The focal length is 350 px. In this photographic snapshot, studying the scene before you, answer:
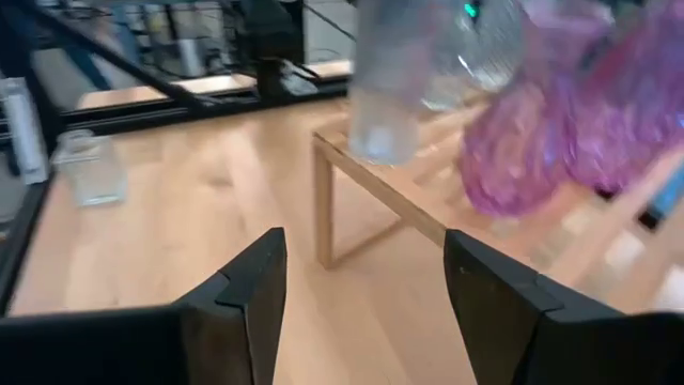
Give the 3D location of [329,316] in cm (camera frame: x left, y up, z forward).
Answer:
(1.1, -12.1, 34.2)

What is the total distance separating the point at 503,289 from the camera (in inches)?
2.66

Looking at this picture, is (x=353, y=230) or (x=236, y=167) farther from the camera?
(x=236, y=167)

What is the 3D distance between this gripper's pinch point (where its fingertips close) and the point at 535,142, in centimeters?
14.0

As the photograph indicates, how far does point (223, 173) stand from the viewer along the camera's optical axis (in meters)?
0.509

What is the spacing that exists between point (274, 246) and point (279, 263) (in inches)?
0.43

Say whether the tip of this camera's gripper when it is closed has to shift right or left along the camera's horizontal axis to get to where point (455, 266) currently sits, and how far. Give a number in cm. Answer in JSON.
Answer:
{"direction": "right", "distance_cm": 2.0}

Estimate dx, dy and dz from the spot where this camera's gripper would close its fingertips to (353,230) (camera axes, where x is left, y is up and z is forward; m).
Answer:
(-0.005, -0.028, 0.319)

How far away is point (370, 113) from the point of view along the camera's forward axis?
0.757ft

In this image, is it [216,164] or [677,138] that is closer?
[677,138]

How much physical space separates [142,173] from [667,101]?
0.568m

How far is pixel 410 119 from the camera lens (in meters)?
0.233

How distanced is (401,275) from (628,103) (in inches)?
9.96

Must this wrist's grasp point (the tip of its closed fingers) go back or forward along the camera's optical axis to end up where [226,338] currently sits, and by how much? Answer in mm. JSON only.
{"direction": "back", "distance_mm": 54}

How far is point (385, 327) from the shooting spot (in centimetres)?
33.3

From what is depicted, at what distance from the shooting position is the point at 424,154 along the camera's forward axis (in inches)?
10.12

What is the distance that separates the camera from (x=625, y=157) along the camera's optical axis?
0.638ft

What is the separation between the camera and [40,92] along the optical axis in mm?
524

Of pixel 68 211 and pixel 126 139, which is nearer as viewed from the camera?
pixel 68 211

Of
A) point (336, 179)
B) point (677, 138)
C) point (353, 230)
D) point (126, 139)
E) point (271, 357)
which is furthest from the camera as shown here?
point (126, 139)

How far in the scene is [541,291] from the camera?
65mm

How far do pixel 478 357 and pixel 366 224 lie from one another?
355 mm

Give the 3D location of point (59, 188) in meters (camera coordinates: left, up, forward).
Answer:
(0.392, 0.005, 0.479)

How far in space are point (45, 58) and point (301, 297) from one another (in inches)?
21.39

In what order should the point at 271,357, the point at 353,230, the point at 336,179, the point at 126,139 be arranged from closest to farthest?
the point at 271,357 → the point at 353,230 → the point at 336,179 → the point at 126,139

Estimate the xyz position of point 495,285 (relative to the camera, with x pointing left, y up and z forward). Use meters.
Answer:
(-0.032, -0.019, 0.071)

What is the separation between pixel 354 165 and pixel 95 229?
0.358 metres
